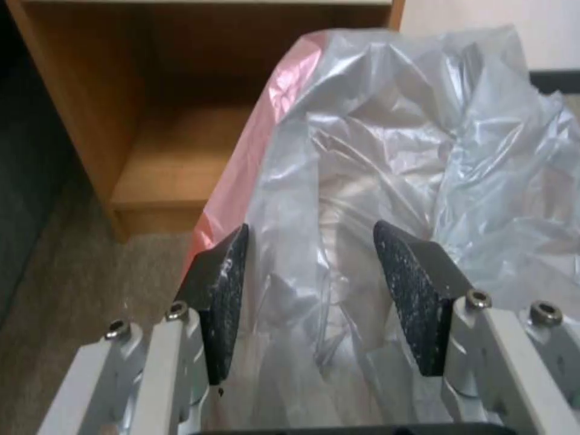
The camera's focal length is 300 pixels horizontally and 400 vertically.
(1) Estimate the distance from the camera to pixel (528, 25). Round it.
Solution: 0.66 m
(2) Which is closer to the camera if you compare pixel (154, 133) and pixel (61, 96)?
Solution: pixel (61, 96)
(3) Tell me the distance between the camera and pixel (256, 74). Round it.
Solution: 0.63 m
